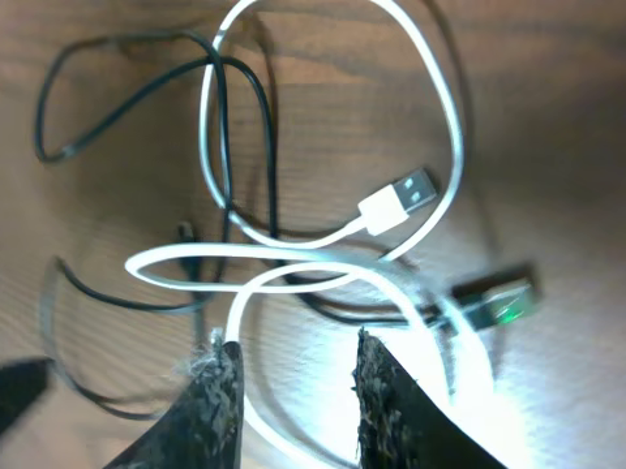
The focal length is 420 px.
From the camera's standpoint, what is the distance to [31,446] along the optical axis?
1.010 ft

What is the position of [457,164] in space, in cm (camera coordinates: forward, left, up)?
(15.1, -5.0, 2.5)

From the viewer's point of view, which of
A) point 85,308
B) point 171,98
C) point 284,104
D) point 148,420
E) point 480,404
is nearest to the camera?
point 480,404

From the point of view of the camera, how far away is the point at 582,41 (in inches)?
5.23

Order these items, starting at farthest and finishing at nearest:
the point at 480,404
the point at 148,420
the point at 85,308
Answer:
the point at 85,308 > the point at 148,420 > the point at 480,404

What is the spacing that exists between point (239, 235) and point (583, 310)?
13.8 cm

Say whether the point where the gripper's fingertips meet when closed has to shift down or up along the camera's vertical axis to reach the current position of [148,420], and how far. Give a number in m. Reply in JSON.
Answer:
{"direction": "down", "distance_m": 0.074}

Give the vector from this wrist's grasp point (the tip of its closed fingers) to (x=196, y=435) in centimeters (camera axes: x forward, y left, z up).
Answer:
(-3.6, 1.1, 0.6)

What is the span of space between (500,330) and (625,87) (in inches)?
3.32

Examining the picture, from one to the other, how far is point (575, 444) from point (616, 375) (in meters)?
0.027

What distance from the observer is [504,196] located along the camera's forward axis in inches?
5.77

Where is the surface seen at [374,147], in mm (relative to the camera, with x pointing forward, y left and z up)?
(166, -24, 34)

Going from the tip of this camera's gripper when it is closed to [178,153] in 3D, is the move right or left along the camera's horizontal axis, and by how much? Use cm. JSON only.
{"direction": "left", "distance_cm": 6.5}

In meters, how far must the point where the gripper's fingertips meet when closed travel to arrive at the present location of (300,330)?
0.094

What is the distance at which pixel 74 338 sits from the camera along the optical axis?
0.888 feet

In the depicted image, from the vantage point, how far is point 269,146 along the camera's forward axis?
18.7 centimetres

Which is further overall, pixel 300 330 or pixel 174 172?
pixel 174 172

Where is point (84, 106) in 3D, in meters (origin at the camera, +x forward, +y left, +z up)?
(0.248, 0.139, 0.078)

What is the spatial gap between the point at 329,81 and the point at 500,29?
0.208ft

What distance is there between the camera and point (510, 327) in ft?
0.488

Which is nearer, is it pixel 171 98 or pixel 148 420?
pixel 171 98

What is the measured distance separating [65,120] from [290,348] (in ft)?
0.664

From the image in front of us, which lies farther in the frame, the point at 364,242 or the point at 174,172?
the point at 174,172

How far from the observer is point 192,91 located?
0.680 ft

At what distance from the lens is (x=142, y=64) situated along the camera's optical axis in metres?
0.222

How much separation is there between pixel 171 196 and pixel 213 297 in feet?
0.190

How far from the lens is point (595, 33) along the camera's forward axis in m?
0.131
